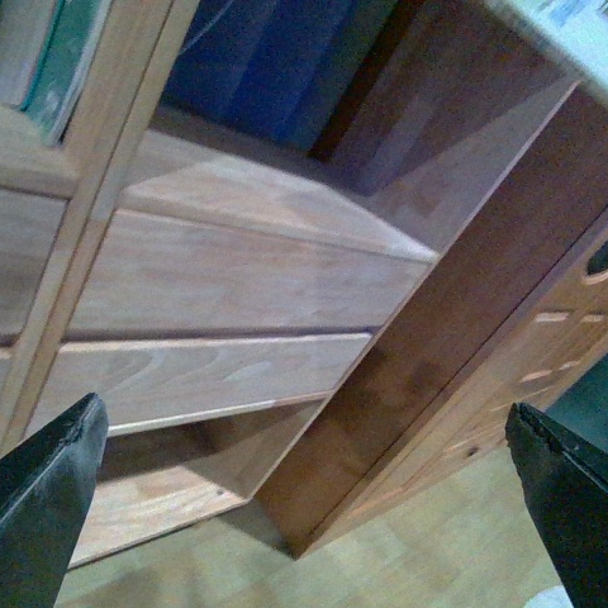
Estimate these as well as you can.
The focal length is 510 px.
how much further does the gripper need to advance to be level with the teal book at pixel <67, 56>
In mm, please.
289
right of the claw: the teal book at pixel <67, 56>? Yes or no?
No
In this camera frame, is the teal book at pixel <67, 56> above or below where the gripper is pointing, i.e. should it move up or down?
up
